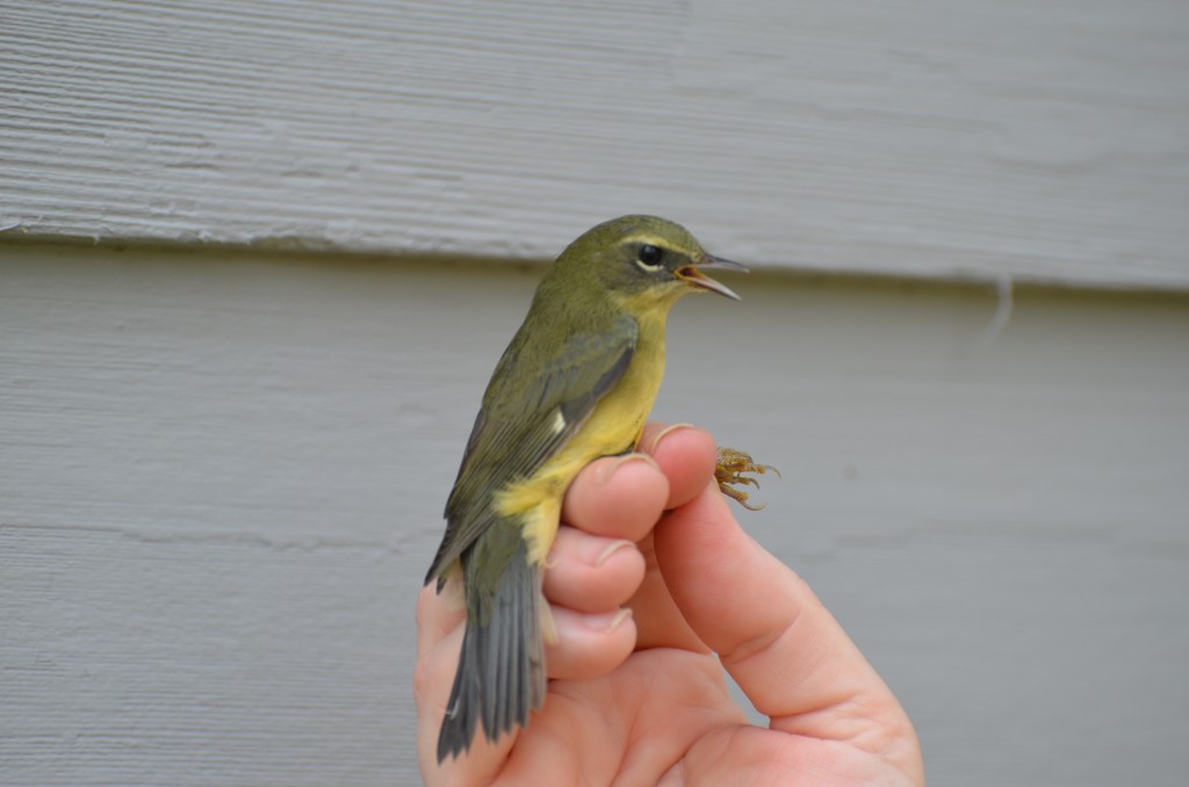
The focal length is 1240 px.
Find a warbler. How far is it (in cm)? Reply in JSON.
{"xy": [545, 448], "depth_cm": 23.5}
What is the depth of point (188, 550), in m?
0.286
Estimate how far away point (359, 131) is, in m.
0.280
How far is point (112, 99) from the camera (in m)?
0.268
